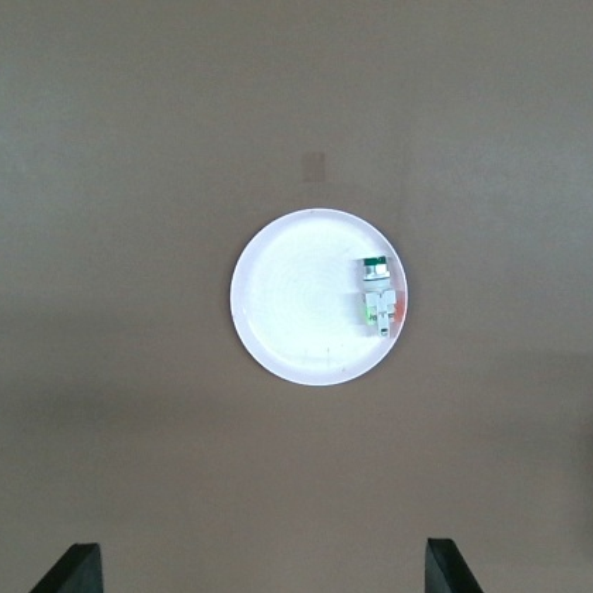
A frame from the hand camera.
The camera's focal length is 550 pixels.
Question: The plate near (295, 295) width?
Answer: 18.5 cm

